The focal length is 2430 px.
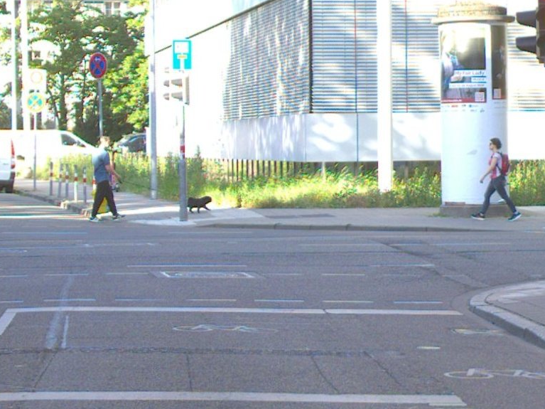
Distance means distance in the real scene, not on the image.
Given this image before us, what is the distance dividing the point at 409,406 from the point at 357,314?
8221 millimetres

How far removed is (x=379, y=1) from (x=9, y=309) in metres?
36.4

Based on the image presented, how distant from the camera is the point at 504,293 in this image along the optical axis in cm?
2636

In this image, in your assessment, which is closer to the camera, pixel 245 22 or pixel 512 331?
pixel 512 331

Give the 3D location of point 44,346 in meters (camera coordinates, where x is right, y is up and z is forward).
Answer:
(-1.76, -1.08, 18.83)

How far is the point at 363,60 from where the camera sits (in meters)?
58.8

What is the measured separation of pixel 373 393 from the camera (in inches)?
615

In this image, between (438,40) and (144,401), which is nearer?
(144,401)

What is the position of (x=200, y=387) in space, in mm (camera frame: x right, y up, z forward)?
(-470, -1178, 15830)

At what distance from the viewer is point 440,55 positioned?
59.0 m

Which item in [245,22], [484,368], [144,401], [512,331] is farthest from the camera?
[245,22]

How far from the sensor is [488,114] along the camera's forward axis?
47.8 m

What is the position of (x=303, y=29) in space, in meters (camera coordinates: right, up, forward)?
(0.81, 4.54, 63.48)

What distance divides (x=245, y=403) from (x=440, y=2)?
147 ft

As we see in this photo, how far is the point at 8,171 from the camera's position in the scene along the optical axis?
7438 centimetres

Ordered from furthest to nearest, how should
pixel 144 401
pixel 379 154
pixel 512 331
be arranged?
pixel 379 154 → pixel 512 331 → pixel 144 401

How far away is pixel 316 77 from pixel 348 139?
3.30m

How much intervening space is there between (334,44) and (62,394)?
43.8 meters

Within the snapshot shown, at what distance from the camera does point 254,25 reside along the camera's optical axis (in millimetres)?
74601

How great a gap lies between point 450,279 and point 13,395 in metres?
13.6

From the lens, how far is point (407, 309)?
23.8 m

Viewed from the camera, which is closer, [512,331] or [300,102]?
[512,331]

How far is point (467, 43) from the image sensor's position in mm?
48025
